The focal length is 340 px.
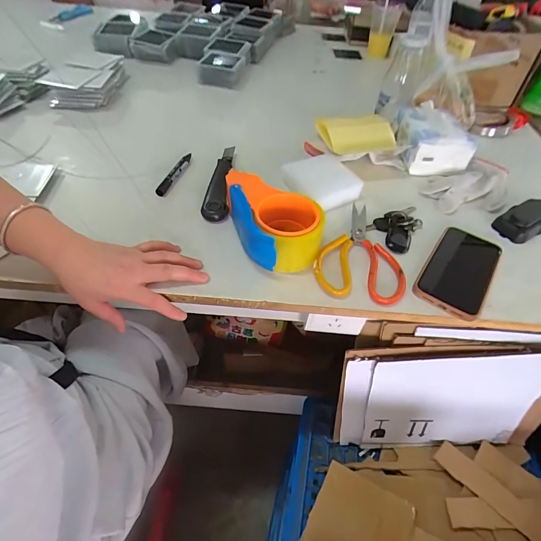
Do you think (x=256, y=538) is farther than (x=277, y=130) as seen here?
Yes

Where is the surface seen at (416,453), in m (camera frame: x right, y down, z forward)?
(0.267, 0.335, 0.623)

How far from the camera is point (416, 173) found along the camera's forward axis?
1.943 feet

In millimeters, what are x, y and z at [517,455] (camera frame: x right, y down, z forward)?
(455, 341, 627)

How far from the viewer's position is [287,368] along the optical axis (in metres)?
1.031

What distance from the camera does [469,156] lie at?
565mm

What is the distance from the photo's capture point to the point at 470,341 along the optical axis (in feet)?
1.685

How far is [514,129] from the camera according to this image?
70.9cm

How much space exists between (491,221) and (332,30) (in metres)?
1.047

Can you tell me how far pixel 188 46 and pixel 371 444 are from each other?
3.323ft

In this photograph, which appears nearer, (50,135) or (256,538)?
(50,135)

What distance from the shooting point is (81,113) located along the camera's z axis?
683 millimetres

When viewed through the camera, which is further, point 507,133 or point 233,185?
point 507,133

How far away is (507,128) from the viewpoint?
0.706 m

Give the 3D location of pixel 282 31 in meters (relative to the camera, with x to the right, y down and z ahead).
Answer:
(0.036, -0.719, 1.024)

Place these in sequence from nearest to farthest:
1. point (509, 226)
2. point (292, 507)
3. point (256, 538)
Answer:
point (509, 226) → point (292, 507) → point (256, 538)

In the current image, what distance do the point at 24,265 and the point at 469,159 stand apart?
67.4 cm

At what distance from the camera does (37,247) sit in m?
0.366

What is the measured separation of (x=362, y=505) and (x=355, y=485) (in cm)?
2.9

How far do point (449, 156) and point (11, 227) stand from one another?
2.040 feet

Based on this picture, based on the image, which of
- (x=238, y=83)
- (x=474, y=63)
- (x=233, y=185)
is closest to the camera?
(x=233, y=185)

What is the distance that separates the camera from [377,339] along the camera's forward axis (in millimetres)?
530

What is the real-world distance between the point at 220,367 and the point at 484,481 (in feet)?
2.283
